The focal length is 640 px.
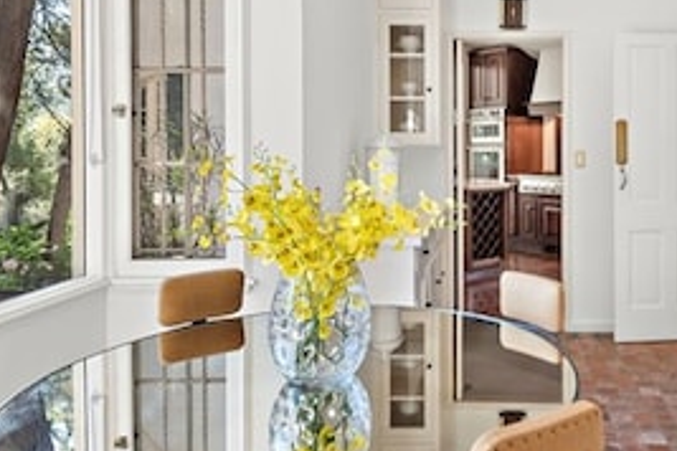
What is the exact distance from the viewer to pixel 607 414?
3.06 metres

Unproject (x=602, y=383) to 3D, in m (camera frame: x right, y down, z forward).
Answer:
(1.48, 0.88, 3.46)

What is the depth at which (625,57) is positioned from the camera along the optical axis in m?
3.92

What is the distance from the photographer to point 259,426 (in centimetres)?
156

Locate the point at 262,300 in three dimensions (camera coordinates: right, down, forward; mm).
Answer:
(-272, 294, 2908)

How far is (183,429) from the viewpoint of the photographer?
161cm

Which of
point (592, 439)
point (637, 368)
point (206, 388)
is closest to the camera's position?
point (592, 439)

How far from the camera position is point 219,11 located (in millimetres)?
2848

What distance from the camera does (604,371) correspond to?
3.64m

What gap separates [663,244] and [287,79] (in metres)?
2.80

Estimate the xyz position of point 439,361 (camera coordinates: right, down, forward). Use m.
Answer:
(0.30, 0.37, 1.83)

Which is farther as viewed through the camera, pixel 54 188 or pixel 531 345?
pixel 54 188

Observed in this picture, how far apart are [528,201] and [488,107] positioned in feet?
4.05

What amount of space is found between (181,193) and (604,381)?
2.41m

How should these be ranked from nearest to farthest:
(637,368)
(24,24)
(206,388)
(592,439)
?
1. (592,439)
2. (206,388)
3. (24,24)
4. (637,368)

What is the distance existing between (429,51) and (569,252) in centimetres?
174

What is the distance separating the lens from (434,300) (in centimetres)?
460

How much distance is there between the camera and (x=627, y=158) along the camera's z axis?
3.97 m

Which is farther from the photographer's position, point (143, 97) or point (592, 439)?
point (143, 97)

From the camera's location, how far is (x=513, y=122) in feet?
24.8

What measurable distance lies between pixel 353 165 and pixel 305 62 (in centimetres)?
105

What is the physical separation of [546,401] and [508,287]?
803mm

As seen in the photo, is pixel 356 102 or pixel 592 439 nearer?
pixel 592 439
